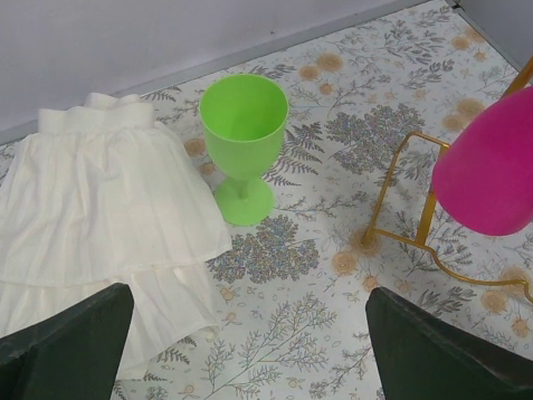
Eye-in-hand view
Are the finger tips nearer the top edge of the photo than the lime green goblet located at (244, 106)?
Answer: no
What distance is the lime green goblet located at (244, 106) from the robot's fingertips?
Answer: 0.332 m
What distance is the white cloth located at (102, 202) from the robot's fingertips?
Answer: 0.369 m
